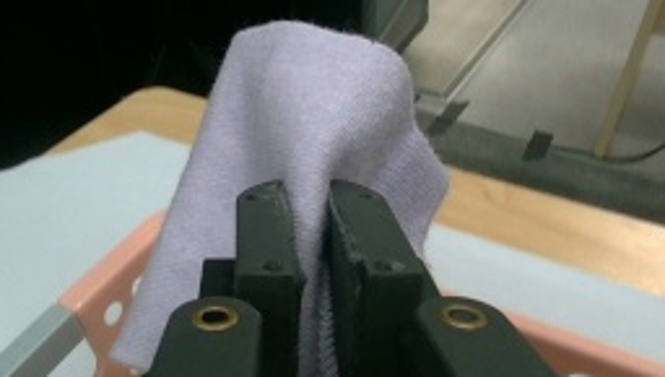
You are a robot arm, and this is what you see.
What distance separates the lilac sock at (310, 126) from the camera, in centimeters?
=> That's 11.3 cm.
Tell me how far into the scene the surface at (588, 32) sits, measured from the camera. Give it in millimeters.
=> Around 2054 mm.
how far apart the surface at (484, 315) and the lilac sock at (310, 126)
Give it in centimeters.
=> Looks like 5.4 cm.
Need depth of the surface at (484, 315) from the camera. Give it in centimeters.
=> It's roughly 7.2 cm from the lens.
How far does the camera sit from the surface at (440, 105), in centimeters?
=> Roughly 172.9 cm.
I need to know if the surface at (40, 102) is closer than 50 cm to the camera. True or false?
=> false
